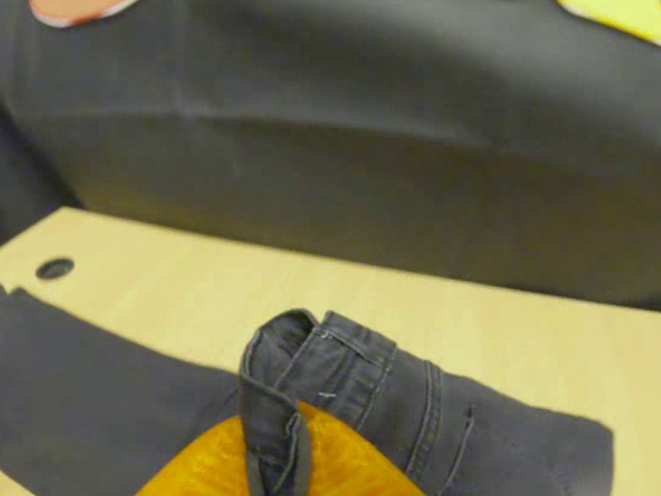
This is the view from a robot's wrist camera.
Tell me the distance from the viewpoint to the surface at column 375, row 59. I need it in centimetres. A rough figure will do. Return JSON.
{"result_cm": 25}
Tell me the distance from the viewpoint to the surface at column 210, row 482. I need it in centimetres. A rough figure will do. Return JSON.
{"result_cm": 8}
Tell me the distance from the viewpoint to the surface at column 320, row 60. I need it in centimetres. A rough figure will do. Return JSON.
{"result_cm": 25}
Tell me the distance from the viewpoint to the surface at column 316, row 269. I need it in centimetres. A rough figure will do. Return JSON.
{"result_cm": 37}
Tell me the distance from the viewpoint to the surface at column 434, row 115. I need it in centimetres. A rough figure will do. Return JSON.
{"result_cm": 28}
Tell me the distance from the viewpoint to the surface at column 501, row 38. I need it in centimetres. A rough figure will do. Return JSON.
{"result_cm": 23}
